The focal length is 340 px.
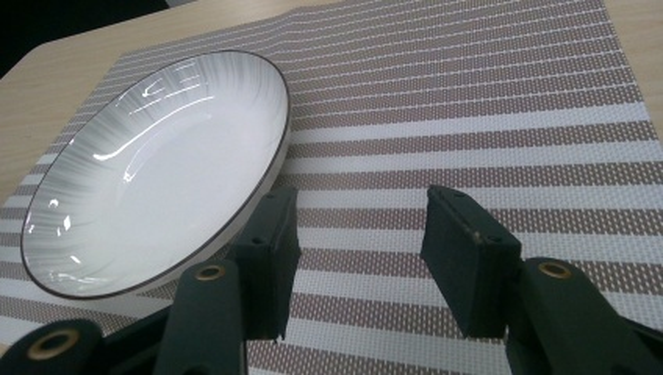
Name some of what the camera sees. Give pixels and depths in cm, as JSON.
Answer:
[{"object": "striped placemat", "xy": [483, 100], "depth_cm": 19.0}]

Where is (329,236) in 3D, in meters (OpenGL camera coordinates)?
(0.000, -0.025, -0.174)

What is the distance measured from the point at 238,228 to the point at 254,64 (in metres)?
0.13

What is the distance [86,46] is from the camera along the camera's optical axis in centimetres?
44.1

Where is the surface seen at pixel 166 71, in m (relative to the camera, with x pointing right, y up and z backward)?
(-0.126, 0.090, -0.259)

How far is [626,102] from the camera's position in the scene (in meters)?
0.16

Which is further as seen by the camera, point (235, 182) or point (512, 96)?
point (235, 182)

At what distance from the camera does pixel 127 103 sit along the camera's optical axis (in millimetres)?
259

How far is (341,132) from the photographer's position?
212 millimetres

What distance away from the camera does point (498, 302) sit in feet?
0.23

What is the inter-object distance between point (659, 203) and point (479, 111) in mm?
87

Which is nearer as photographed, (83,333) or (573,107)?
(83,333)

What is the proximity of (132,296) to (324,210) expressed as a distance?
12.2cm

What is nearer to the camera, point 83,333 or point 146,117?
point 83,333

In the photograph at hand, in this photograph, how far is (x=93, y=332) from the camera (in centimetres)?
5.8

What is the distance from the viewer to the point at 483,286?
2.67 inches

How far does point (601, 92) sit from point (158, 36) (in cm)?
41.6

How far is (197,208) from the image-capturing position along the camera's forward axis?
0.21 metres
